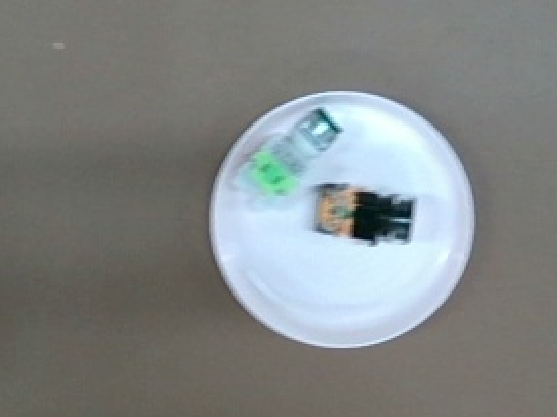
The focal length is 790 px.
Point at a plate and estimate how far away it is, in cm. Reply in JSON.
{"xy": [329, 292], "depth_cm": 57.5}
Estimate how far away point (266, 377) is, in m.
0.588
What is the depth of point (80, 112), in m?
0.568
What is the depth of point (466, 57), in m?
0.553
